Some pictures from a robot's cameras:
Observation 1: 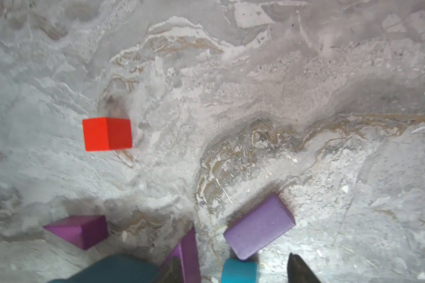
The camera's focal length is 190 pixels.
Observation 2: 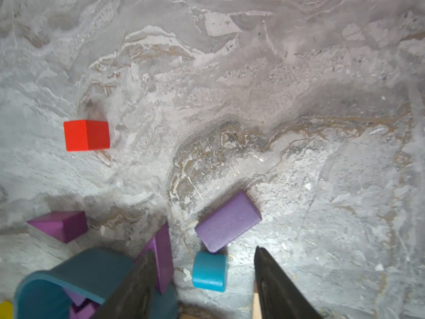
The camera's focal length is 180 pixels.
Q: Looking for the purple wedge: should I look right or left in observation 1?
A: Left
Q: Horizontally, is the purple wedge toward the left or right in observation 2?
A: Left
